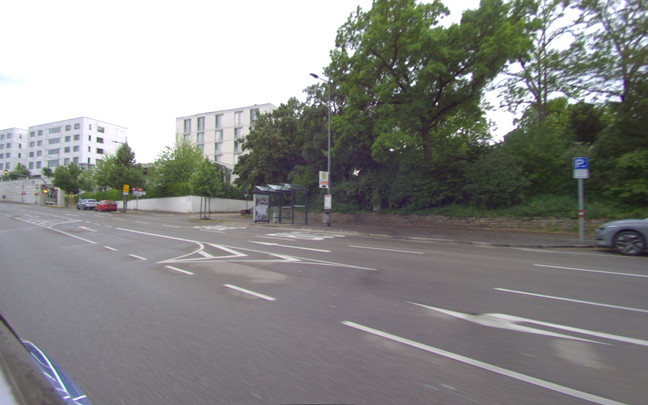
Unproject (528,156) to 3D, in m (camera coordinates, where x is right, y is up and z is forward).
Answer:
(12.15, 2.52, 19.53)

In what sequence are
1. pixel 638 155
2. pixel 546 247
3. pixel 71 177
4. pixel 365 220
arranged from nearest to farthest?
1. pixel 546 247
2. pixel 638 155
3. pixel 365 220
4. pixel 71 177

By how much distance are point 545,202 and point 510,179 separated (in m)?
2.02

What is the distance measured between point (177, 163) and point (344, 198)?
30.6m

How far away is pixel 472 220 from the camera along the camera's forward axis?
1977cm

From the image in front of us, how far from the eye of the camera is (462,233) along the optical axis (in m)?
15.7

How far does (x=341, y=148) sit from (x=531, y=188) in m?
12.8

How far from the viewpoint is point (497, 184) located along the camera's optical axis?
60.9ft

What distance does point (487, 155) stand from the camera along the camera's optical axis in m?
19.3

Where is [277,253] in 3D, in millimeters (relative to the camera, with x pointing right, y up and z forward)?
(-1306, -1610, 10582)

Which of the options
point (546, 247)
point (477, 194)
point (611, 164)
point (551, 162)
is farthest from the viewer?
point (477, 194)

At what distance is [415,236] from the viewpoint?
14.9 m

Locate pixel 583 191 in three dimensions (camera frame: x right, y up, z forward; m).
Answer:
(14.03, 0.48, 17.85)

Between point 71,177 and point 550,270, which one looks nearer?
point 550,270

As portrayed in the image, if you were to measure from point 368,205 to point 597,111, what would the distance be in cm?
1573

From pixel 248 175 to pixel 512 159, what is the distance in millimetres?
30751

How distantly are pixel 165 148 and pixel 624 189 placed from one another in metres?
52.1

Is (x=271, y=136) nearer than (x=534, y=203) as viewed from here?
No

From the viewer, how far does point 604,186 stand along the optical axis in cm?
1732

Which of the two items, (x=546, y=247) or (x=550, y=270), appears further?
(x=546, y=247)

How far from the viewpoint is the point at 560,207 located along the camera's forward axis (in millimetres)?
16949

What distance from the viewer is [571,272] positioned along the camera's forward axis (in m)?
7.31

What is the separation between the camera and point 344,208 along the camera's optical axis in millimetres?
27135
